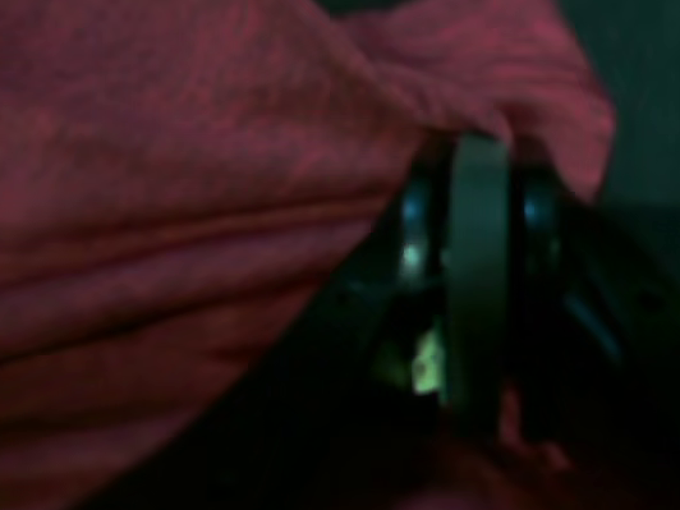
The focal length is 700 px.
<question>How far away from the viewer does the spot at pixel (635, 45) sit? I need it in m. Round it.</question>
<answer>0.13 meters</answer>
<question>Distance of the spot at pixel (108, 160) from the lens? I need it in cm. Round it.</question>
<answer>13 centimeters</answer>
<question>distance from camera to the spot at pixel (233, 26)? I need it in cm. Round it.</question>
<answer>12 centimeters</answer>
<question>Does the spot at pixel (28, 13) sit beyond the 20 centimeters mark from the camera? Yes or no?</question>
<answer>no</answer>
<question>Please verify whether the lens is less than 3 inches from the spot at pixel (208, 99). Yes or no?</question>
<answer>no</answer>
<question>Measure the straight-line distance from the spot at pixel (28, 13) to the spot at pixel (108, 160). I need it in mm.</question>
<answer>26 millimeters</answer>
